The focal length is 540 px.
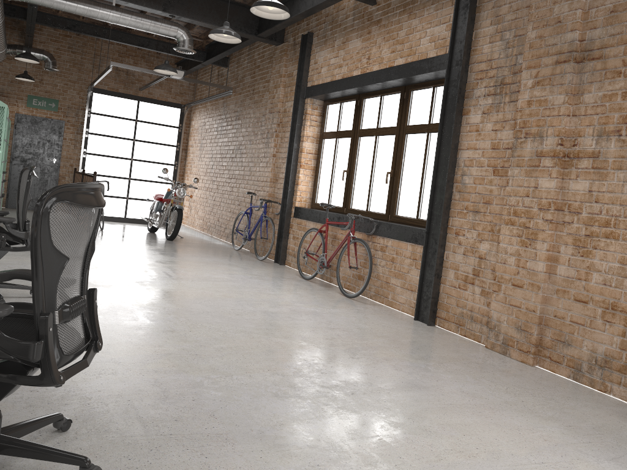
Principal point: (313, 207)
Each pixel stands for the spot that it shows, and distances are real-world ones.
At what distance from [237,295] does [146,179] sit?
8.63 metres

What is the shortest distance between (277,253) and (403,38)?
381 cm

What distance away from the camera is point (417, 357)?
4124mm

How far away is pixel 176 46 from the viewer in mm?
11016

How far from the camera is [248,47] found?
1058cm

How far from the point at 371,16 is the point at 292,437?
221 inches

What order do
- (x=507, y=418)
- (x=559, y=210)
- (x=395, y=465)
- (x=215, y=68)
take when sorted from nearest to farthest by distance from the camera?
(x=395, y=465), (x=507, y=418), (x=559, y=210), (x=215, y=68)

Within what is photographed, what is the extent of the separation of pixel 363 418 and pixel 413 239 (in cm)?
306

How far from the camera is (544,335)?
167 inches

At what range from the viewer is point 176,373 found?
125 inches

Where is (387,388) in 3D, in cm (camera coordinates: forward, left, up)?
(336, -46, -112)

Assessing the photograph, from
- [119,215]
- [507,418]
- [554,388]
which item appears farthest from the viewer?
[119,215]

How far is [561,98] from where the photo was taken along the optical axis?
4.26 meters

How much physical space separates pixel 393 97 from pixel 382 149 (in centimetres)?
66

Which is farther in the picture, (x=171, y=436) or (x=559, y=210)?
(x=559, y=210)

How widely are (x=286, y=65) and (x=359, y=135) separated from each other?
2.36 meters

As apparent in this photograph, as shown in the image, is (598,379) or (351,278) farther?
(351,278)

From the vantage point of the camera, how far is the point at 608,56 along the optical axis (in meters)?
4.00

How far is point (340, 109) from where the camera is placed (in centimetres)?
782

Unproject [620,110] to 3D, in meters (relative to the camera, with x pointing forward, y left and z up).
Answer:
(3.88, -2.20, 0.70)

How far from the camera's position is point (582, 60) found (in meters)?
4.18

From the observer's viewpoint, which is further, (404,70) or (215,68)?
(215,68)

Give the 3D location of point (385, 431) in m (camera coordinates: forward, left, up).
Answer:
(2.73, -0.36, -1.13)
